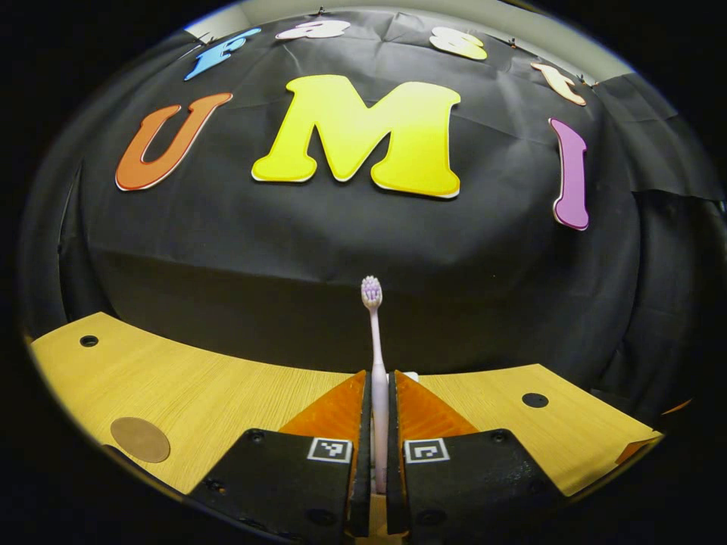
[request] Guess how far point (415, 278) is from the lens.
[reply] 0.395 m
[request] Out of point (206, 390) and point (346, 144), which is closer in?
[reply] Point (206, 390)
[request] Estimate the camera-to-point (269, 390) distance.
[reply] 0.314 m
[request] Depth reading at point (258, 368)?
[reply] 0.376 m
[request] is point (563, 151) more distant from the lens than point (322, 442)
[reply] Yes
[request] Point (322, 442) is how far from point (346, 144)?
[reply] 0.436 m
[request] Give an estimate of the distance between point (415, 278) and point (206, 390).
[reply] 0.404 m
